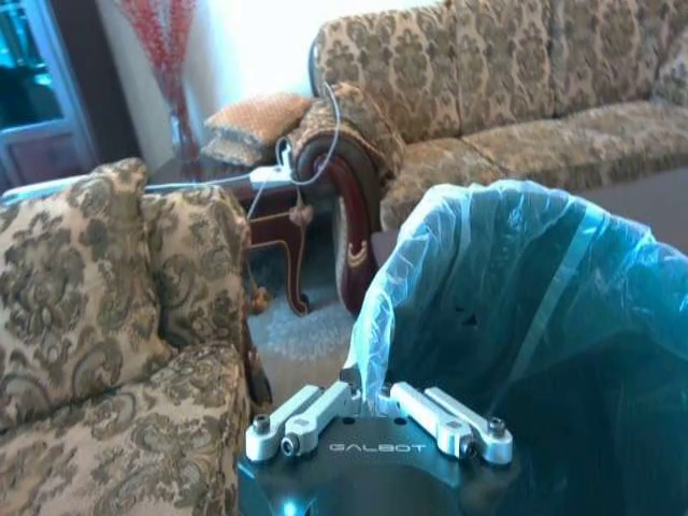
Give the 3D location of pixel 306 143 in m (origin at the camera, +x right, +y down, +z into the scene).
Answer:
(-0.167, -0.337, 1.323)

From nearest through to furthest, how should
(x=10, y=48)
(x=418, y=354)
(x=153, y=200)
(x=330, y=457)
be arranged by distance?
1. (x=330, y=457)
2. (x=418, y=354)
3. (x=153, y=200)
4. (x=10, y=48)

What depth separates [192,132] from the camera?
1.950 metres

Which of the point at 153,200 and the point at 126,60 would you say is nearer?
the point at 153,200

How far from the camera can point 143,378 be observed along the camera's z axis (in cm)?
75.6

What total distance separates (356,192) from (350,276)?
26.0cm

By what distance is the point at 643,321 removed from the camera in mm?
215

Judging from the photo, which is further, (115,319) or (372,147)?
(372,147)

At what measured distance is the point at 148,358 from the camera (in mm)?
765

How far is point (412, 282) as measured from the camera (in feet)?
0.653

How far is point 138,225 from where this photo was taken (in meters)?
0.812

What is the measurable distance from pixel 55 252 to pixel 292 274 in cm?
87.6

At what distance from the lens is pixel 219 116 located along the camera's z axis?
171.7 centimetres

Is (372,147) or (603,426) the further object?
(372,147)

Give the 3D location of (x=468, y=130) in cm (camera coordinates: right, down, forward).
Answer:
(62.3, -52.6, 185.9)

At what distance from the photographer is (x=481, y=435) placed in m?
0.125

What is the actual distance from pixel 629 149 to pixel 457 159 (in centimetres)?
65.5

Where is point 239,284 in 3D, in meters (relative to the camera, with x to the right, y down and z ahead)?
(-0.281, 0.041, 0.878)

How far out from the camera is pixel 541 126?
1713 millimetres

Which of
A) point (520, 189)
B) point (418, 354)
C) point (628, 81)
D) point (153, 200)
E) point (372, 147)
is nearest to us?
point (520, 189)

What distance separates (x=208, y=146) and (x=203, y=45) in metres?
0.501

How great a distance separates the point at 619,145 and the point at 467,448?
1.693 meters

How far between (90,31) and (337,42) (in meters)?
1.253
